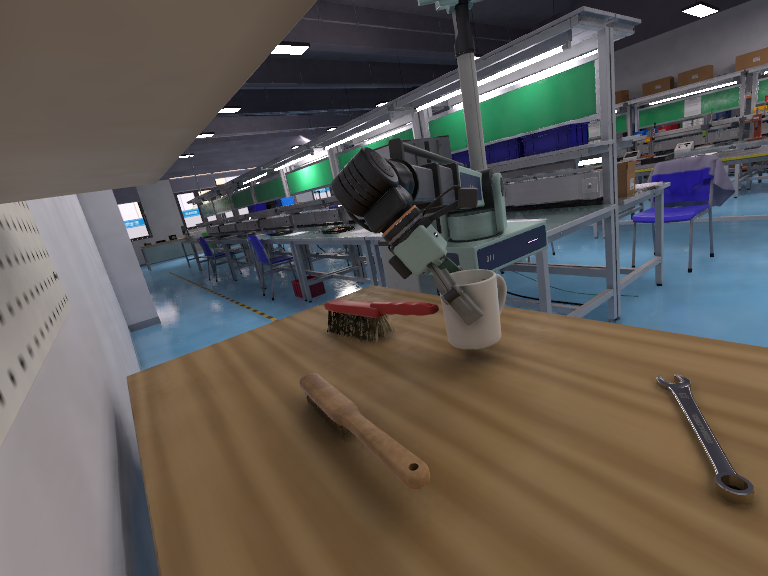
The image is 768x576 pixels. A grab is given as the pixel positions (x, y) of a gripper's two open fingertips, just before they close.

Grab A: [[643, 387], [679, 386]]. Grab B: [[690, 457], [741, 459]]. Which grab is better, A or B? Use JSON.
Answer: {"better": "B", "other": "finger_hits_object"}

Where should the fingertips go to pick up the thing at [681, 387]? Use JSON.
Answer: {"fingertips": [[659, 427], [743, 432]]}

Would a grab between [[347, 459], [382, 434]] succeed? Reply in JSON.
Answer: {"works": true}

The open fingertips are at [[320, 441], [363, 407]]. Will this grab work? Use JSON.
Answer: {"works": true}

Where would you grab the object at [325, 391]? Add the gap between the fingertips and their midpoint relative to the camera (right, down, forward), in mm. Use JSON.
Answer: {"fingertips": [[325, 446], [377, 423]], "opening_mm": 62, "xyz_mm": [-35, 163, 414]}

